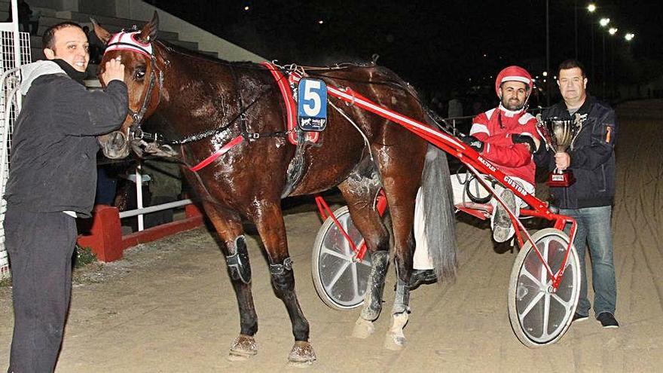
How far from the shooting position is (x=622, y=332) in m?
4.53

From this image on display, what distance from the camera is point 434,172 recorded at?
4828 mm

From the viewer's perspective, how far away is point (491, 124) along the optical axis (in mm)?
4789

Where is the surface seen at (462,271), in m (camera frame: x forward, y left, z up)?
(6.33, -1.20, -0.78)

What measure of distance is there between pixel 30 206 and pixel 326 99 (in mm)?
1770

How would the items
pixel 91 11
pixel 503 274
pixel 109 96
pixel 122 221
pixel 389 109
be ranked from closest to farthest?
pixel 109 96, pixel 389 109, pixel 503 274, pixel 122 221, pixel 91 11

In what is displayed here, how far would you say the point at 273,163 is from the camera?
3.90m

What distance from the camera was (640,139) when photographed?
2048cm

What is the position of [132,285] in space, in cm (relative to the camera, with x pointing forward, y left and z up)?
(599, 172, -86)

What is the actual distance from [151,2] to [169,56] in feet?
61.3

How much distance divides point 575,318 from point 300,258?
9.88 ft

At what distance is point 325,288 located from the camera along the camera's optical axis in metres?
5.09

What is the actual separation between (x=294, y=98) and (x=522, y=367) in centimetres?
206

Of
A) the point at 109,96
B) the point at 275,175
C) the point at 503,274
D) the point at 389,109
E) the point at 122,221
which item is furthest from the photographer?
the point at 122,221

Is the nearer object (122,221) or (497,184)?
(497,184)

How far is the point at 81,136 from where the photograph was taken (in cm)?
310

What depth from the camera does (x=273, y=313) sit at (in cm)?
515

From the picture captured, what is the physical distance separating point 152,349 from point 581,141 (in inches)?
121

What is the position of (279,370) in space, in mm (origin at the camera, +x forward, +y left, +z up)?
(4043, 302, -1077)

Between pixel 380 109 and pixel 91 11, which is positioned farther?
pixel 91 11

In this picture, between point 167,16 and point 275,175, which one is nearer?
point 275,175

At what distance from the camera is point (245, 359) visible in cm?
418

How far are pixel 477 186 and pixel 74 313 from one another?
10.3 feet
